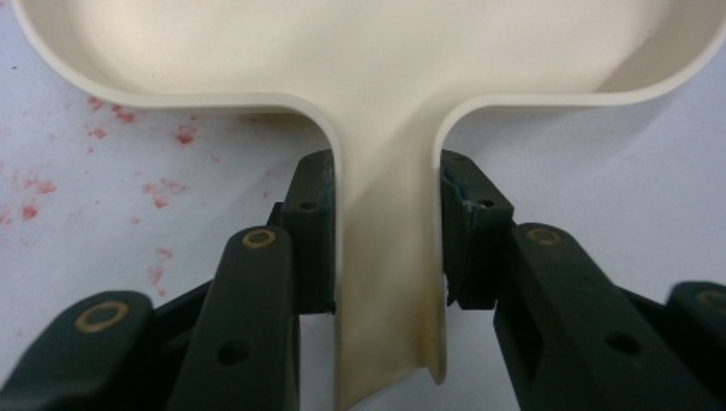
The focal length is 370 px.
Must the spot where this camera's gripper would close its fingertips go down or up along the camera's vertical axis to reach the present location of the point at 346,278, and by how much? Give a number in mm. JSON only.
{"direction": "down", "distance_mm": 24}

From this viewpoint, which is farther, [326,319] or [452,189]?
[326,319]

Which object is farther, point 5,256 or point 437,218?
point 5,256

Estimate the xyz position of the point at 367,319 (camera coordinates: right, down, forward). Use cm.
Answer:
(0.1, 3.1, 10.1)

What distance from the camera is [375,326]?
0.10m

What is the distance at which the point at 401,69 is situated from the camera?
10.7 cm

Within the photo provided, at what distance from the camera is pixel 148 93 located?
0.10m

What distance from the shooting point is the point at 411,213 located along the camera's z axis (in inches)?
4.07

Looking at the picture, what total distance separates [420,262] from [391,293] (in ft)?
0.04

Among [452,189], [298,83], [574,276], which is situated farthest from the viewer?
[298,83]

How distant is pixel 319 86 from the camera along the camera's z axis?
0.11 m

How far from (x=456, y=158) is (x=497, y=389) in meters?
0.08

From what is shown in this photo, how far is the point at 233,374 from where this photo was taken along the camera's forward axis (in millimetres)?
48

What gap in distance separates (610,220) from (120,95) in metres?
0.14

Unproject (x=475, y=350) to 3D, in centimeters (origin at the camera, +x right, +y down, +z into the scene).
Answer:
(3.6, 4.7, 12.0)

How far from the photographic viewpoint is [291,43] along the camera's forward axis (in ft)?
0.35

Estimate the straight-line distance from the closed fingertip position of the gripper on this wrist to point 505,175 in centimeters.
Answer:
4.1

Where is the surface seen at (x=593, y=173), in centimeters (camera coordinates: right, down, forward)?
(7.3, -1.0, 11.6)

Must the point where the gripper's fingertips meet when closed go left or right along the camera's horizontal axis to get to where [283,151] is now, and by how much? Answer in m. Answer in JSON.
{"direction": "left", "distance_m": 0.029}

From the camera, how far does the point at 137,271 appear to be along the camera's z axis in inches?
4.55

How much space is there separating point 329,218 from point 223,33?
0.07 metres

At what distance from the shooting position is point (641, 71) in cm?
10.1

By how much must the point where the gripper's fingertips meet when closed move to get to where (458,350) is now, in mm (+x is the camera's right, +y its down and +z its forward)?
(26, 51, 11)

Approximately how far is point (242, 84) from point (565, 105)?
0.283 ft

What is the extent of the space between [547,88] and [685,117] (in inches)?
1.95

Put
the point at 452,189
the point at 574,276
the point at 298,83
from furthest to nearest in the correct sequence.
the point at 298,83 → the point at 452,189 → the point at 574,276

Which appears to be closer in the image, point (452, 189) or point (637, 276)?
point (452, 189)
